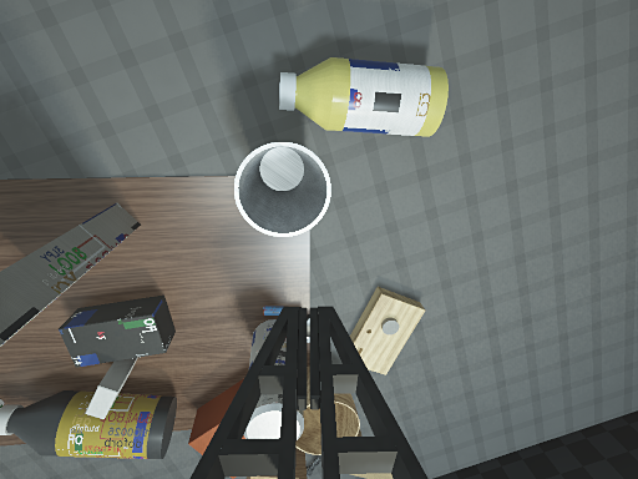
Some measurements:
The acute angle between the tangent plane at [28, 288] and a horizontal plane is 90 deg.
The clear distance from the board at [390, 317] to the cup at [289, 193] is 15 centimeters.
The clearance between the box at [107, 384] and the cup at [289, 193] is 23 centimeters.
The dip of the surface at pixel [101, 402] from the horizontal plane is 0 deg.
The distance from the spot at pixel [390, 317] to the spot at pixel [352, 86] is 26 centimeters.
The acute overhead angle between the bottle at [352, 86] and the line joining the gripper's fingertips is 3 deg.
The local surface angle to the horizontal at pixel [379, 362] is 0 deg.
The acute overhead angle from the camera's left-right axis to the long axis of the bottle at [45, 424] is 10 deg.
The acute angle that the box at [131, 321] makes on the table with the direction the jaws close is 7 deg.
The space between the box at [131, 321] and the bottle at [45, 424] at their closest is 5 centimeters.
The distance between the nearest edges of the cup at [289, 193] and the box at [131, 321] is 16 centimeters.
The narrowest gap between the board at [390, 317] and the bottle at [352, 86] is 17 centimeters.
